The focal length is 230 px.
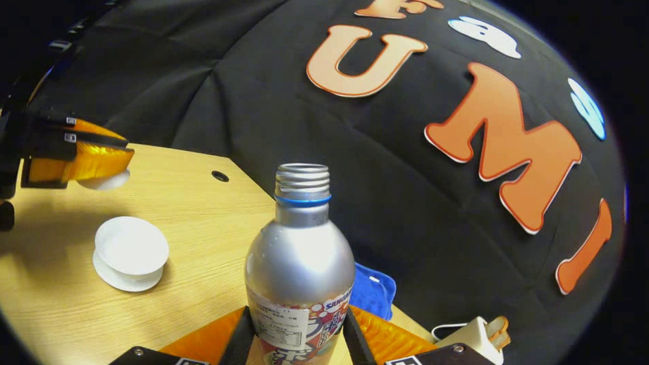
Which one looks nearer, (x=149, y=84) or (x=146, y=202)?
(x=146, y=202)

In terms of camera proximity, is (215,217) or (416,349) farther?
(215,217)

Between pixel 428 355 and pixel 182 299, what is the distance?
0.246 m

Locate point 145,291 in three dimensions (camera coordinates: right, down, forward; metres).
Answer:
(-0.190, 0.127, 0.148)

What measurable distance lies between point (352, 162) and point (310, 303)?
1.435ft

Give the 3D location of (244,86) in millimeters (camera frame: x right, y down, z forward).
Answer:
(-241, -362, 619)

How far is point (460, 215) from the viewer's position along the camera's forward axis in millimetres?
387

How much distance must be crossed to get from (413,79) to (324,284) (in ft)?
1.695

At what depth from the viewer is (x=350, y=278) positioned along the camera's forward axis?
0.095 m

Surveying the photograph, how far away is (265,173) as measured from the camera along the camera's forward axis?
605 millimetres

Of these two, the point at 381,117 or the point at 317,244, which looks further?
the point at 381,117

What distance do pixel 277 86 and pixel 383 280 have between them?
65.7cm

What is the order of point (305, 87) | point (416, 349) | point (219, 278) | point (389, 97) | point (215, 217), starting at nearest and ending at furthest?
point (416, 349) < point (219, 278) < point (215, 217) < point (389, 97) < point (305, 87)

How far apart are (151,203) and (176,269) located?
0.158 meters

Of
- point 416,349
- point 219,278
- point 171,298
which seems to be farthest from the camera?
point 219,278

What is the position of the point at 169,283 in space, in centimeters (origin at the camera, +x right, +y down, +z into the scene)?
(-17.8, 12.7, 18.1)

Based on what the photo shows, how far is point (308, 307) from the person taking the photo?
8.0 cm

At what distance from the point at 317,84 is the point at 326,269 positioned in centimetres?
56.2

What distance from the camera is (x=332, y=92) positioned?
1.683ft

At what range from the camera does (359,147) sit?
491 millimetres

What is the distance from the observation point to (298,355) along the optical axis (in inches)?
3.51

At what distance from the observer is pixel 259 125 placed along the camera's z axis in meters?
0.604

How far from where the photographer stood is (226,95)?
63.9 cm
